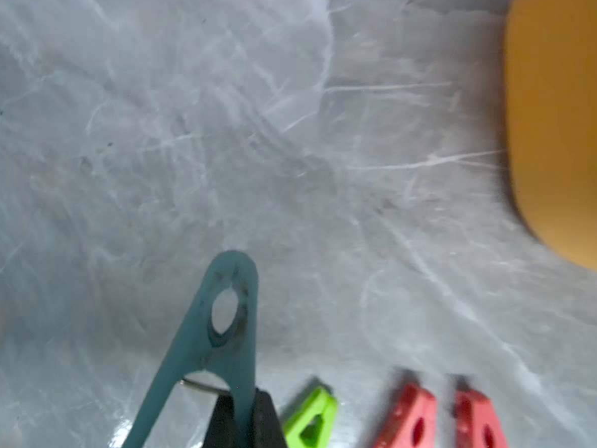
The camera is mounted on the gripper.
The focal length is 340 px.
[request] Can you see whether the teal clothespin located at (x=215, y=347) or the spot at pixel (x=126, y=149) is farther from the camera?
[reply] The spot at pixel (x=126, y=149)
